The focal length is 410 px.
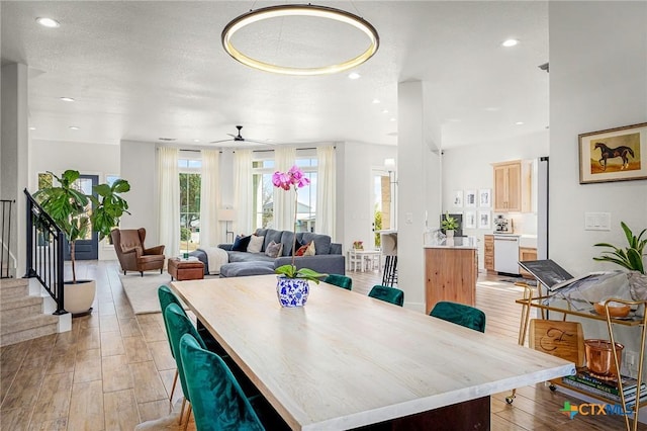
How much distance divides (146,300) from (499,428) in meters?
4.97

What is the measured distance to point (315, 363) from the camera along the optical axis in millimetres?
1334

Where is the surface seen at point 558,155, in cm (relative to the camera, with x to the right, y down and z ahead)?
(176, -45, 310)

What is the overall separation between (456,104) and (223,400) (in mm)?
6039

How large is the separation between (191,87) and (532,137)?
675 cm

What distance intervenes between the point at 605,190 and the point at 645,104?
22.6 inches

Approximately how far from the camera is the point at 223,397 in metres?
1.19

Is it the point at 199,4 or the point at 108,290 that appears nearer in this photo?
the point at 199,4

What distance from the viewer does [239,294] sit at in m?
2.51

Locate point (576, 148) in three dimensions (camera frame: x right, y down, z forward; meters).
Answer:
(1.82, -0.48, 2.97)

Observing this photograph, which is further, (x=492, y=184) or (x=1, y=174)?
(x=492, y=184)

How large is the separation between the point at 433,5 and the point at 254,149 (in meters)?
7.62

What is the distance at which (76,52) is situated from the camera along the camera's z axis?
4273 millimetres

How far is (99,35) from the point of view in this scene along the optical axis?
387 centimetres

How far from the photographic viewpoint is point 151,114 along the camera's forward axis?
23.2 ft

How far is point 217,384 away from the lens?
1200 millimetres

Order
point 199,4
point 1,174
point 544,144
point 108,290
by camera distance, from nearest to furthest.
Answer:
point 199,4
point 1,174
point 108,290
point 544,144

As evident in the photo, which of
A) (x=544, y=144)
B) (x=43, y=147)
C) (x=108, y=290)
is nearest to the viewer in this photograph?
(x=108, y=290)

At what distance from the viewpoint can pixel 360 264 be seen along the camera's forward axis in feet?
30.9

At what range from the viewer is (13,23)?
12.0 ft

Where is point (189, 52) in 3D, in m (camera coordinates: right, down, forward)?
(-1.38, -1.68, 4.25)

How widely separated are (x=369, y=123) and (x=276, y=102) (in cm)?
216

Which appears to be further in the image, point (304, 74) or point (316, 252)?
point (316, 252)
